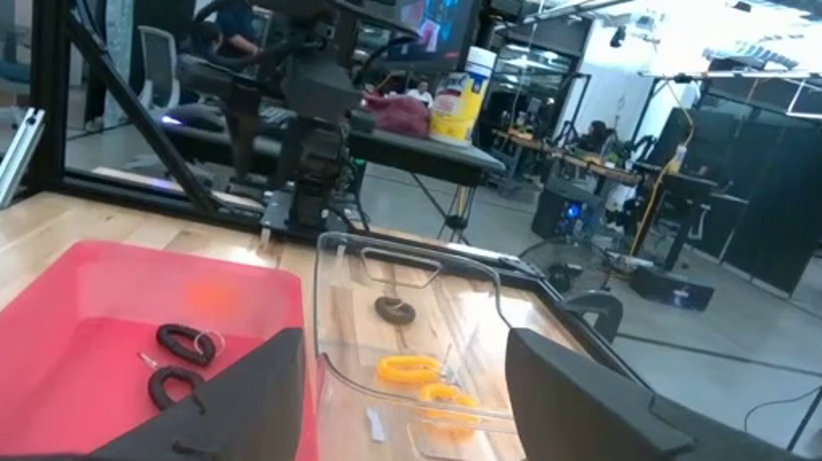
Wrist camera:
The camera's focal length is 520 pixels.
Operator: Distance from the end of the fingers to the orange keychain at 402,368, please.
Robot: approximately 389mm
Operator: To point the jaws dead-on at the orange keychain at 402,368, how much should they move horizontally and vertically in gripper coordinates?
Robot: 24mm to the right; 210mm down
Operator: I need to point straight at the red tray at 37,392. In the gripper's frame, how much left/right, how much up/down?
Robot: 230mm to the left; 149mm down
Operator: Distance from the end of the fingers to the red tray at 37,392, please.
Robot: approximately 338mm
